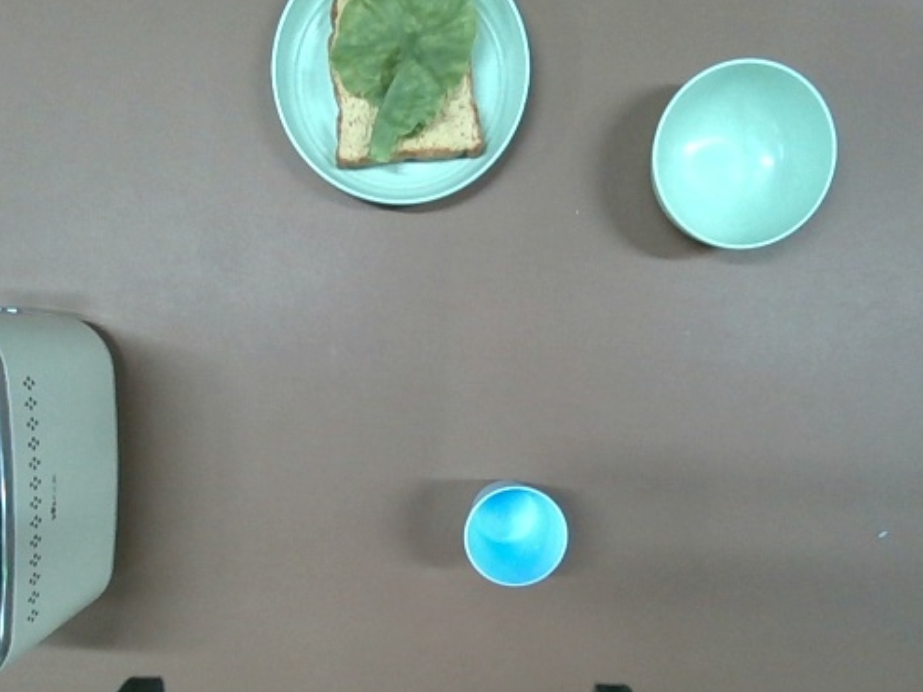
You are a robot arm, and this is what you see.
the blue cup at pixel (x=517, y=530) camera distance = 61 cm
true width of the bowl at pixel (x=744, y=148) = 13 cm
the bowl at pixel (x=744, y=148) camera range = 57 cm
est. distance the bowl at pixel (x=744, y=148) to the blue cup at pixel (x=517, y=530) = 36 cm
